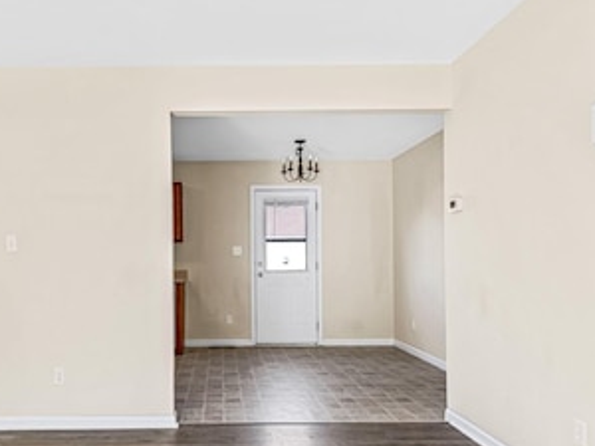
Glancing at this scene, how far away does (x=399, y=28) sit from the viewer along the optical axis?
133 inches

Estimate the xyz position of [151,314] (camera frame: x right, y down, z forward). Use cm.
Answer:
(-98, 62, 367)

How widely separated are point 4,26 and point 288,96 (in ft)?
5.78

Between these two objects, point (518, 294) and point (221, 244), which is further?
point (221, 244)

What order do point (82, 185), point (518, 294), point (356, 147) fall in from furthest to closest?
point (356, 147), point (82, 185), point (518, 294)

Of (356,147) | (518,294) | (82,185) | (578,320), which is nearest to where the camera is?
(578,320)

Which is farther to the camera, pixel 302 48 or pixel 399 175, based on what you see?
pixel 399 175

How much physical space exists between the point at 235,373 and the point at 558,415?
3421 millimetres

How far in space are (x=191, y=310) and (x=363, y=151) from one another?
302 cm

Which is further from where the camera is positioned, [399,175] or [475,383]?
[399,175]

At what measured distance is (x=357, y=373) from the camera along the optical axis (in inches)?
225

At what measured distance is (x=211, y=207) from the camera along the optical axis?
759cm

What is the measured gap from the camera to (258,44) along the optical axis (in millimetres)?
3478

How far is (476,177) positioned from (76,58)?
8.51 ft

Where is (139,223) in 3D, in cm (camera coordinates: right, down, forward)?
(-107, 1, 370)

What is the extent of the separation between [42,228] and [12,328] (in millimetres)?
692

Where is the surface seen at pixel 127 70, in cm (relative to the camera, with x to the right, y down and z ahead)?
(-114, -101, 374)

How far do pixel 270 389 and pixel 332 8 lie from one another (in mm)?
3166

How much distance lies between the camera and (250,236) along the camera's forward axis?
762cm

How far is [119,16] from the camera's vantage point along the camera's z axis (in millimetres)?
3009

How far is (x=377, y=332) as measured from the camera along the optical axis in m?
7.68

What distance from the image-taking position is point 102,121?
12.2 feet

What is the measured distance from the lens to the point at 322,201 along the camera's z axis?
7.73m
